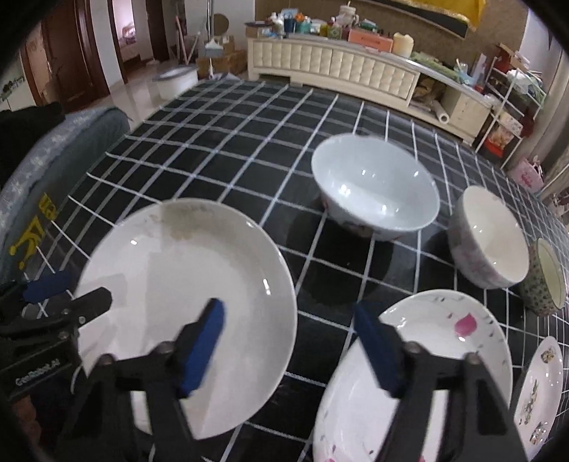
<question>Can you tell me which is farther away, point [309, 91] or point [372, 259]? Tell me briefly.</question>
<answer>I'd go with point [309, 91].</answer>
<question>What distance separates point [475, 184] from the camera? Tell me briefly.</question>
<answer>Depth: 26.6cm.</answer>
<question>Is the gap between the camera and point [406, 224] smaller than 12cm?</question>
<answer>no</answer>
